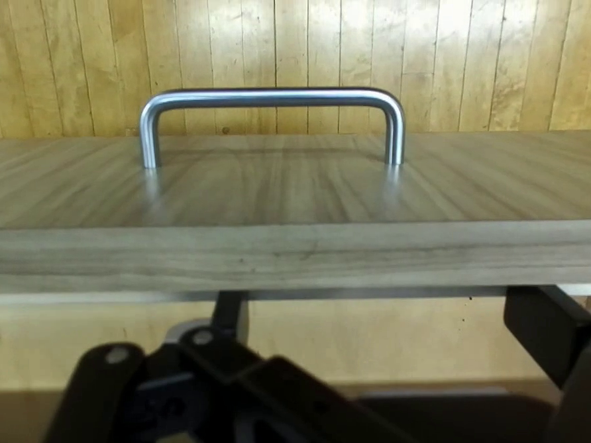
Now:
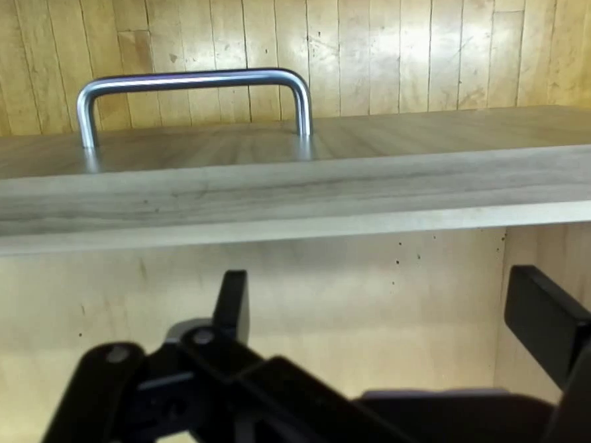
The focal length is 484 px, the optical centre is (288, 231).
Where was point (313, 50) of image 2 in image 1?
out of view
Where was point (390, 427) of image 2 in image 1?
on the gripper
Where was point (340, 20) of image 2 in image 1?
out of view
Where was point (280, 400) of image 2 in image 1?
on the gripper
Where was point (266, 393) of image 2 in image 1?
on the gripper
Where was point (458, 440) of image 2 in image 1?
on the gripper
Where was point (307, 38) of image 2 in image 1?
out of view
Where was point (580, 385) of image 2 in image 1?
on the gripper
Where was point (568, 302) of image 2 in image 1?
on the gripper
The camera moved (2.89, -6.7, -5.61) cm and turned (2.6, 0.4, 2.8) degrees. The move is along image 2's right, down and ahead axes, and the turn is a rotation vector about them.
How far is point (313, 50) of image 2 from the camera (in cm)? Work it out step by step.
Match in image 1: out of view, so can't triangulate
Depth ≈ 91.0 cm
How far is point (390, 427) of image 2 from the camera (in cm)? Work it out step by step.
Match in image 1: it moves with the camera, so can't triangulate
Depth ≈ 7.6 cm
